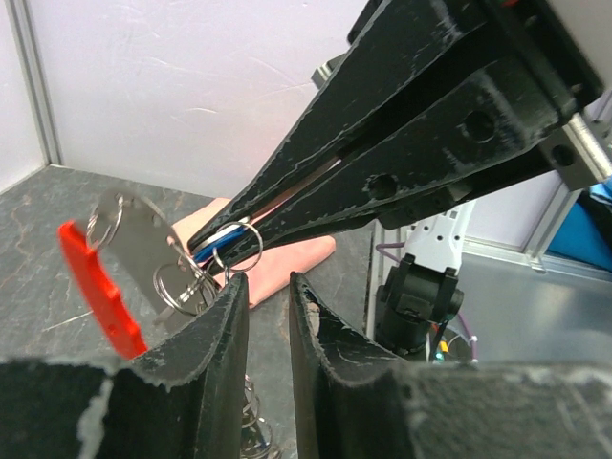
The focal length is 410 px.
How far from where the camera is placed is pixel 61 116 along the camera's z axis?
836 mm

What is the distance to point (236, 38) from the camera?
27.57 inches

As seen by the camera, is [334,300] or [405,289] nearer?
[405,289]

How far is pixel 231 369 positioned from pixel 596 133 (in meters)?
0.11

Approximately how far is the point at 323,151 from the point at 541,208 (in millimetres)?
767

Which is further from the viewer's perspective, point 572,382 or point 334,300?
point 334,300

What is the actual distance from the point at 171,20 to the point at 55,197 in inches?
15.52

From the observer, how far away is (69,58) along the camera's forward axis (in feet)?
2.52

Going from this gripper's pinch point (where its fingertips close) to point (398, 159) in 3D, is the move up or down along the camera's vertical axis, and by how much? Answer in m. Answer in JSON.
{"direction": "up", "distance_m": 0.039}

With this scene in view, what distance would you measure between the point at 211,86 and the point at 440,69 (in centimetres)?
71.1

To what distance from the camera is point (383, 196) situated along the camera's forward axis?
0.13 m

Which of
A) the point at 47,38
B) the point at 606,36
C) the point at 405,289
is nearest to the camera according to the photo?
the point at 606,36

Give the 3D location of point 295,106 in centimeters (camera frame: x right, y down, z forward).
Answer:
(-2.0, -22.2, 74.8)

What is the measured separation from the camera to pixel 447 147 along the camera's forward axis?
4.35 inches

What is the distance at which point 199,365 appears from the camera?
0.07 metres

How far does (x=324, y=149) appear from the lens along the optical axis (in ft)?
0.43

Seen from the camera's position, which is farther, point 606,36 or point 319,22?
point 319,22

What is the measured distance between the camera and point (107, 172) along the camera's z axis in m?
0.89

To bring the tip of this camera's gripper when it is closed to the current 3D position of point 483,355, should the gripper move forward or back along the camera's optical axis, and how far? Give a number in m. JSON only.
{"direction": "forward", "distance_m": 0.443}

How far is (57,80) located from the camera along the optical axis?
795 millimetres

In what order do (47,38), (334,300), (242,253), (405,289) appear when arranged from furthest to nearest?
(47,38)
(334,300)
(405,289)
(242,253)

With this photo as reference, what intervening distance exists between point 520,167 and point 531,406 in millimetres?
120

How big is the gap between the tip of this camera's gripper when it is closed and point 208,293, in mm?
22

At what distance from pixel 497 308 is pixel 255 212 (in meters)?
0.64

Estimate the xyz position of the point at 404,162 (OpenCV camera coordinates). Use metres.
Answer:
(0.028, -0.019, 0.119)

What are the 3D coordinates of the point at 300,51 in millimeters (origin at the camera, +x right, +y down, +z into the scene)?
(-10, -300, 696)

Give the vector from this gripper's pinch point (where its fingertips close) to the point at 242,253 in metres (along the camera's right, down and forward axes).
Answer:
(-0.009, -0.010, 0.000)
